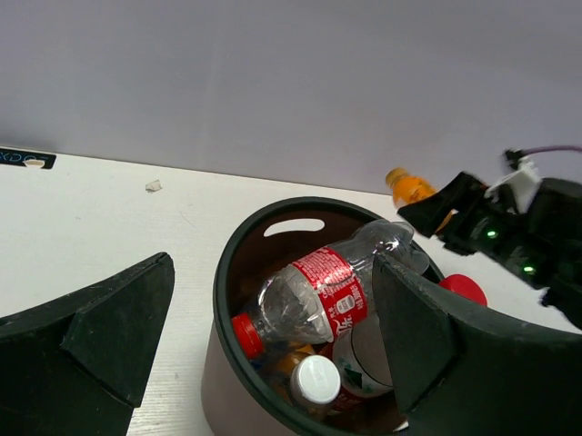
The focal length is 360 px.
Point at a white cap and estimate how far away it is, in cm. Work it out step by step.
Pixel: (316, 381)
Endpoints: (315, 355), (315, 406)
Size in pixels = 406 − 355 = 51 px
Actual size ≈ 3.1 cm
Depth = focal length × actual size / size in pixels = 360 × 3.1 / 51 = 21.9 cm
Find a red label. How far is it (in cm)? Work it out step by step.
Pixel: (330, 274)
Endpoints: (314, 251), (354, 323)
Size in pixels = √((354 − 314)² + (323 − 251)²) = 82 px
Actual size ≈ 5.8 cm
Depth = focal length × actual size / size in pixels = 360 × 5.8 / 82 = 25.5 cm
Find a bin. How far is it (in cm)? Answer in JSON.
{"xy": [241, 406], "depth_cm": 24.9}
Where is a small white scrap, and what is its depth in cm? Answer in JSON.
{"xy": [152, 186], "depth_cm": 59.0}
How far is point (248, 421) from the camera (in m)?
0.257
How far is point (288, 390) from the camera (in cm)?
24.6
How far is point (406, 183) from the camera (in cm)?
55.4
